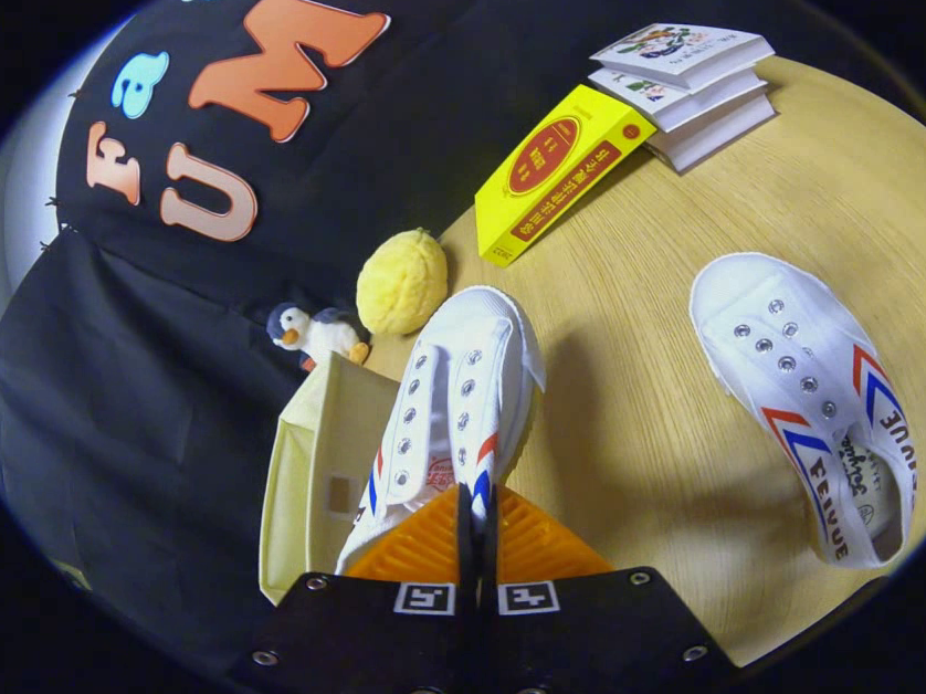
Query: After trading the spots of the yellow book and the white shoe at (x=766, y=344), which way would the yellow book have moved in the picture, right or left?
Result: right
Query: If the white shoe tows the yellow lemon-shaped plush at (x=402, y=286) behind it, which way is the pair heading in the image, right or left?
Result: right
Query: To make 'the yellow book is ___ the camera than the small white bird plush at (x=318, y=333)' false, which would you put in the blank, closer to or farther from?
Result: farther from
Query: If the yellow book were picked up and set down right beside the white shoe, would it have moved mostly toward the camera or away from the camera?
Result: toward the camera
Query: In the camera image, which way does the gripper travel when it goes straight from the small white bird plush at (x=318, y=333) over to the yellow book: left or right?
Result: right
